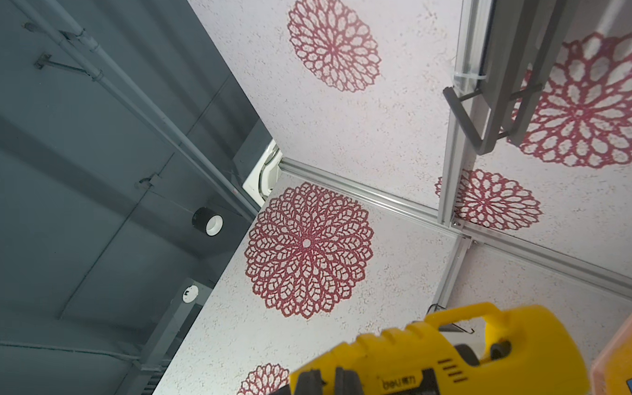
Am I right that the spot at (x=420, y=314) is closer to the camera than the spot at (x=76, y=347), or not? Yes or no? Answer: yes
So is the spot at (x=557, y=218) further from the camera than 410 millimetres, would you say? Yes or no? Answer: yes
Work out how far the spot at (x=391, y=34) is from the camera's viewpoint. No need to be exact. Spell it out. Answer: four hundred forty-nine millimetres
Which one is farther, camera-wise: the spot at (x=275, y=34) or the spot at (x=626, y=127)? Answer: the spot at (x=275, y=34)
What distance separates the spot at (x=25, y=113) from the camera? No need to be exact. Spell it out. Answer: two thousand sixty-five millimetres
